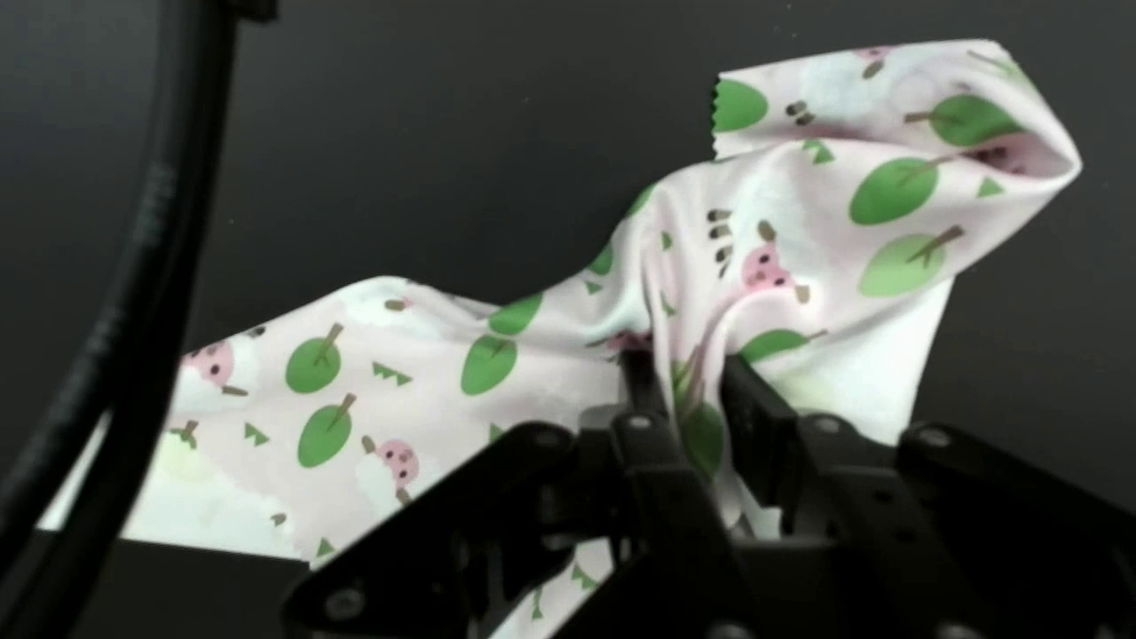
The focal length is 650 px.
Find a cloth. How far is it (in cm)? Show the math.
Location: (897, 152)
Endpoints: (277, 534), (1059, 124)
Size in the image = √((1059 − 277)² + (534 − 124)²) = 883 px
Real size ≈ 22.4 cm
Depth = focal length × real size ÷ size in the image = 650 × 22.4 ÷ 883 = 16.5 cm
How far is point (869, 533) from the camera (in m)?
0.089
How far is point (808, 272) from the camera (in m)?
0.161
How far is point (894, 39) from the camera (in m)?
0.162
